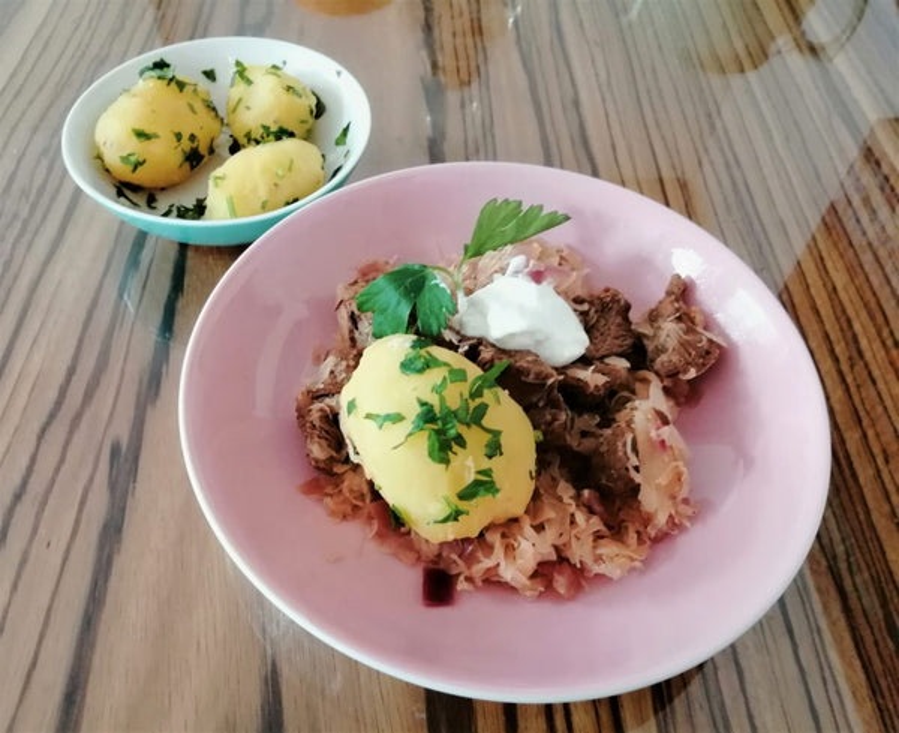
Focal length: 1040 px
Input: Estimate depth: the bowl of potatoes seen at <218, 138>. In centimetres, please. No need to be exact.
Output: around 52cm
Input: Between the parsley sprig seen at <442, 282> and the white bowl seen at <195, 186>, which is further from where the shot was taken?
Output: the white bowl
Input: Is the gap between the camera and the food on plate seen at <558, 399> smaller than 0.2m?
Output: no
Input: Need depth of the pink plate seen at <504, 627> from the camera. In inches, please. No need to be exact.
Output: around 14in
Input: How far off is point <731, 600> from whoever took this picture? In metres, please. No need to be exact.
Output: around 0.35m
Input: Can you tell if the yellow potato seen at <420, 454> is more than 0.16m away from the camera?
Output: yes
